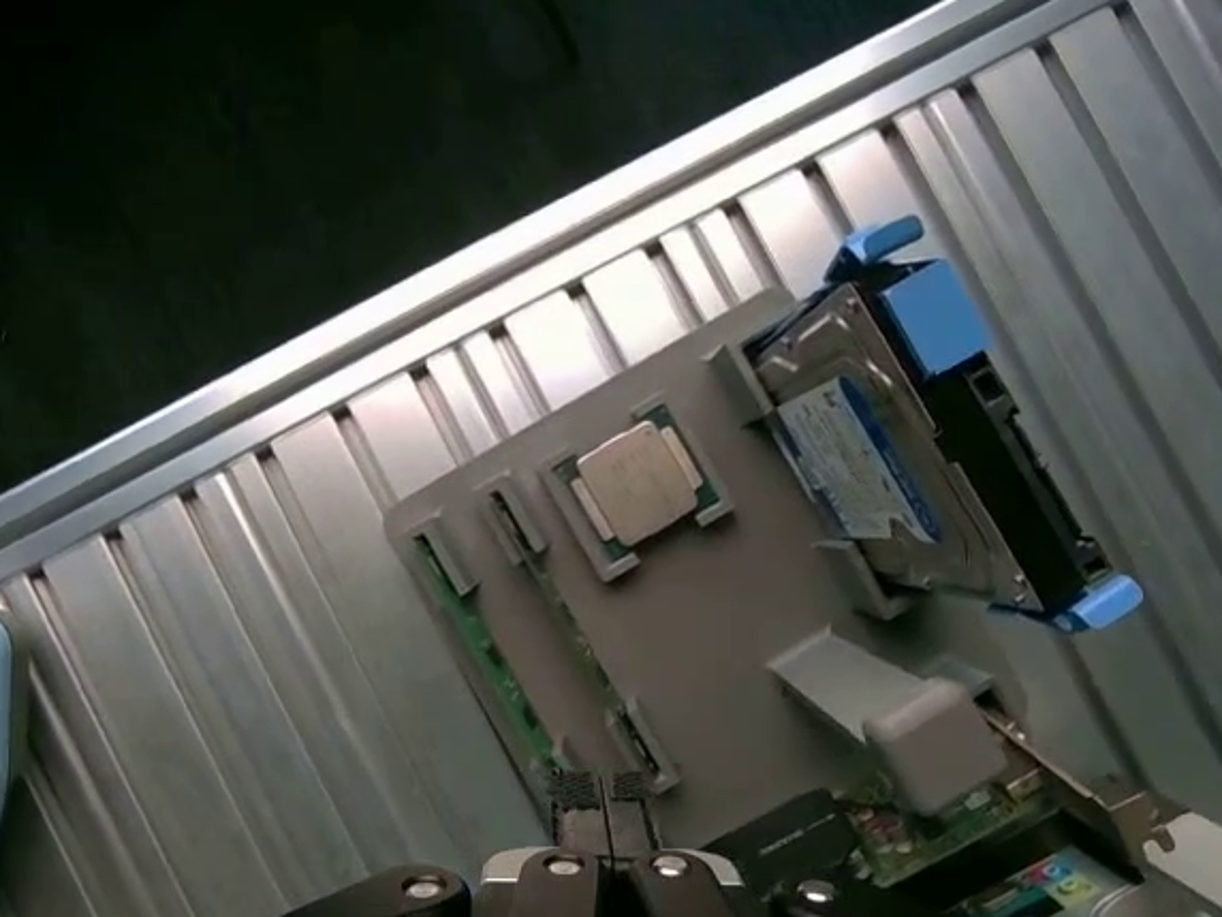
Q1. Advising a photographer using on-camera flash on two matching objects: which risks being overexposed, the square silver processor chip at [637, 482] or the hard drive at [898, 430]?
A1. The hard drive

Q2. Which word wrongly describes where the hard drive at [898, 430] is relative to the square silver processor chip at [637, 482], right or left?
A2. Left

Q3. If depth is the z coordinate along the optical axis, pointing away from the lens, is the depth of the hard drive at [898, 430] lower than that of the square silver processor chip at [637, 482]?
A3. Yes

